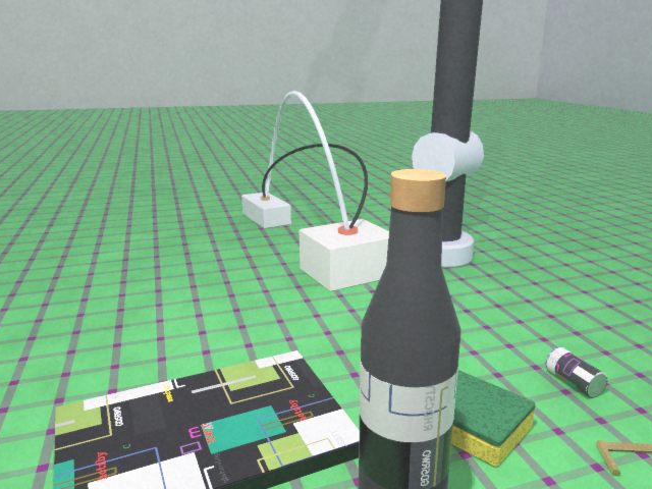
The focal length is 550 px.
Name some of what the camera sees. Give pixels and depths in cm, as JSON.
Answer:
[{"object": "battery", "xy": [577, 372], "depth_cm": 48.9}, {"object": "hex key", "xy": [648, 449], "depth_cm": 41.7}, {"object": "bottle", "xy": [410, 347], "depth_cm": 30.2}]

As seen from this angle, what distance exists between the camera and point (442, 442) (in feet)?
1.083

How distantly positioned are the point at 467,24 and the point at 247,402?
0.529 m

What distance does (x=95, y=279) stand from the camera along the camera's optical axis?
75.4 centimetres

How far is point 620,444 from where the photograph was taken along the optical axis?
42.0 cm

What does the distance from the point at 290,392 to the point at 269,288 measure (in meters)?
0.257

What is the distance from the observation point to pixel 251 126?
2.240m

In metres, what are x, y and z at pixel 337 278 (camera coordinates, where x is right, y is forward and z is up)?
(0.015, 0.707, -0.044)

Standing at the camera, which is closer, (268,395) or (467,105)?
(268,395)

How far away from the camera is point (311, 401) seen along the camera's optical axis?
0.464 m

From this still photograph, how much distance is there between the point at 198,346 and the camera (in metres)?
0.581

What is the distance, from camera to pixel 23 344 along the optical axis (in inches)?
23.21

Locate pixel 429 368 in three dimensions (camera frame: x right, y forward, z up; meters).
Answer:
(0.058, 0.306, -0.070)

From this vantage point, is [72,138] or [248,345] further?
[72,138]

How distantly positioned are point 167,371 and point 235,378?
0.269ft

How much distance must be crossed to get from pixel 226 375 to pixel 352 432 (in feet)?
0.455

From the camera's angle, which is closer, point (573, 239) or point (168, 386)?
point (168, 386)

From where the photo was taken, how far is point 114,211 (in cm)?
107.0
